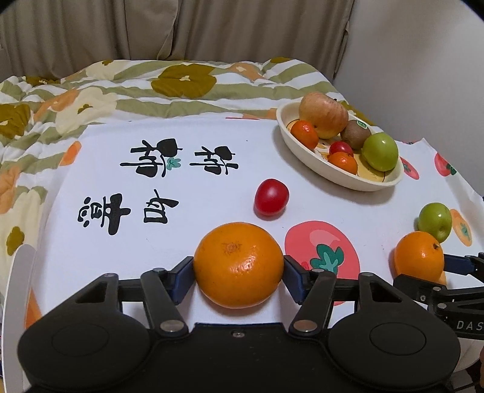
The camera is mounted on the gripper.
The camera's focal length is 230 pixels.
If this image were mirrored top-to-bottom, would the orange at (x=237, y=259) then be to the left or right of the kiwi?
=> left
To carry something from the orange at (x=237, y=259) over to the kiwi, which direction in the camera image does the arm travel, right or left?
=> right
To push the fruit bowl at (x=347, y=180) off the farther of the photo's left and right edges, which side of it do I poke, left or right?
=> right
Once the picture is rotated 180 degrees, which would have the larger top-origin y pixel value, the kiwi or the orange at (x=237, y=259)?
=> the kiwi
